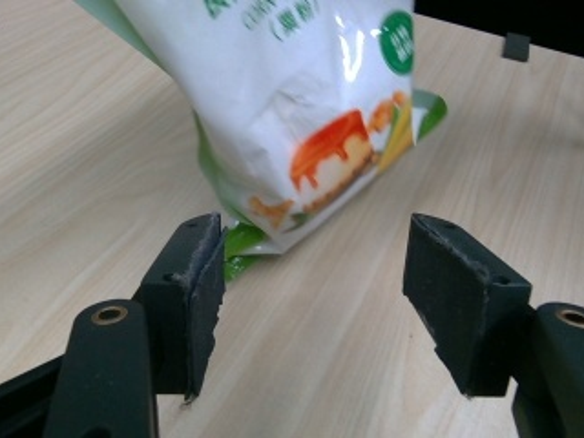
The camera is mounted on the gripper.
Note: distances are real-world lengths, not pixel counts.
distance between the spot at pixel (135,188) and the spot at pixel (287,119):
0.12 m
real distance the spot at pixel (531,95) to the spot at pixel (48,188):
0.34 m
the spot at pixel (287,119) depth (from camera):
0.15 m
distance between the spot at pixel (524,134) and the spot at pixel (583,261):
0.11 m
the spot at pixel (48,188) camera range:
0.22 m
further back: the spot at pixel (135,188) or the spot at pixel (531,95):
the spot at pixel (531,95)
